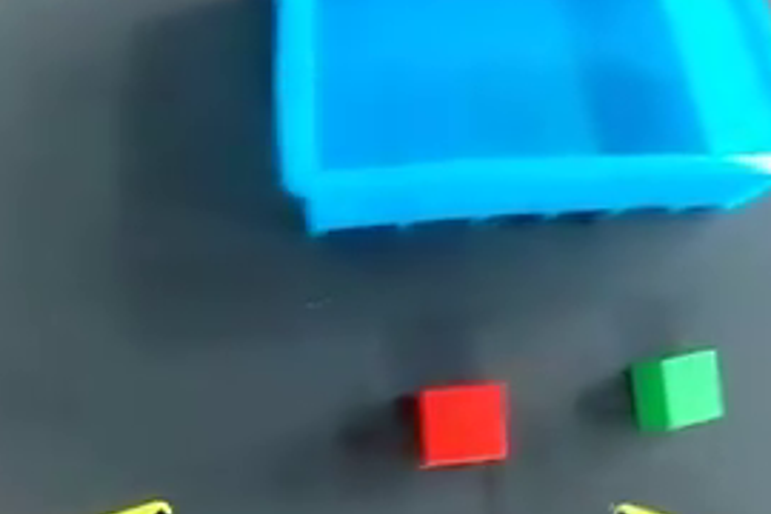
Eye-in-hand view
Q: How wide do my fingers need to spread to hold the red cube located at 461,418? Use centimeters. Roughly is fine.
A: 3
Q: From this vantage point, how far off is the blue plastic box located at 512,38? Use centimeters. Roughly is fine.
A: 29
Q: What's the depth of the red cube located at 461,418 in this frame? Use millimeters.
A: 225
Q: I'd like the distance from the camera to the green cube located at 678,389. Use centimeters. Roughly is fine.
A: 23
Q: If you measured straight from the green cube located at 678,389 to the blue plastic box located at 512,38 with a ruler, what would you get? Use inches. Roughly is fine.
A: 7
